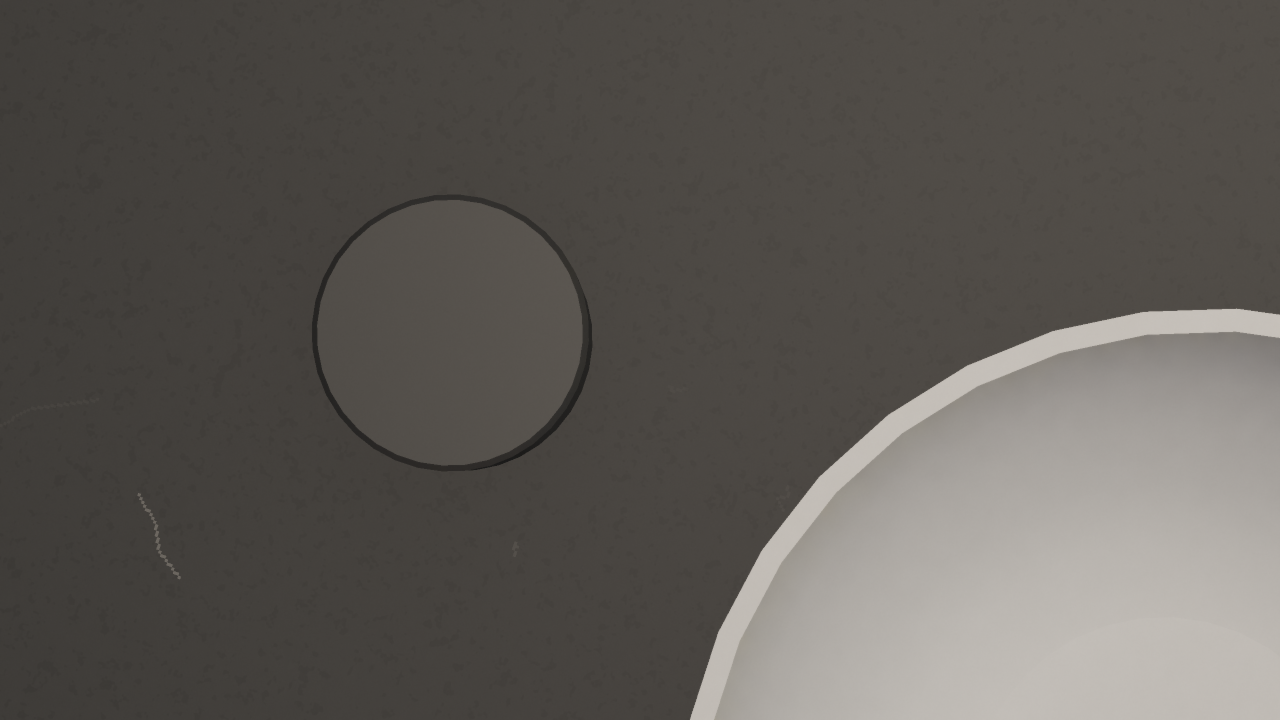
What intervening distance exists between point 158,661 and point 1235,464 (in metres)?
0.16

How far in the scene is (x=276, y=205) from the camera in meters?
0.51

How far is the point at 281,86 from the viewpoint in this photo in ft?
1.67

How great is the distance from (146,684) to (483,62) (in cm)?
10.2

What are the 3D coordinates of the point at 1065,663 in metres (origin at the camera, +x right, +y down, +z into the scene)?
(0.061, 0.043, 0.502)

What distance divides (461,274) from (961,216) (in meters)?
0.08

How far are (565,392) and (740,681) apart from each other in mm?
46

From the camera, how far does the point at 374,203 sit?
0.51m

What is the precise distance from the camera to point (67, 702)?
0.51 meters

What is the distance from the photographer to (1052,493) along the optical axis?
49.4 centimetres

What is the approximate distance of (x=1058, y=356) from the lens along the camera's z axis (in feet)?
1.52

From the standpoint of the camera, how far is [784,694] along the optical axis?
48.3 cm

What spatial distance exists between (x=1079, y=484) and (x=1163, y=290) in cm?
3.4

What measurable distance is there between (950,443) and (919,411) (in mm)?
18

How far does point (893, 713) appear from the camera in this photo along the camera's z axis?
1.635 feet

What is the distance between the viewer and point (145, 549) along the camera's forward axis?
19.96 inches

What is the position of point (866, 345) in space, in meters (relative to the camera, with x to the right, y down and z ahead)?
(0.033, -0.002, 0.507)

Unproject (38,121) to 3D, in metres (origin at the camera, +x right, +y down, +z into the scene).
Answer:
(-0.087, -0.034, 0.509)
